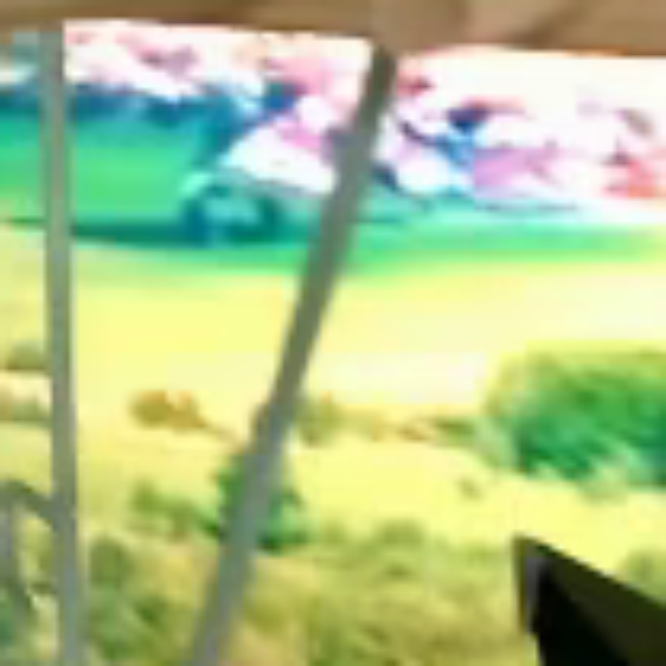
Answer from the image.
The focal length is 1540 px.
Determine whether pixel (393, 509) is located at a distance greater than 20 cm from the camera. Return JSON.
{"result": true}
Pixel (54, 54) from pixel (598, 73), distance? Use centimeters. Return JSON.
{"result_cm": 8.5}
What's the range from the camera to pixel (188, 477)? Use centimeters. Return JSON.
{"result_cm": 25.6}
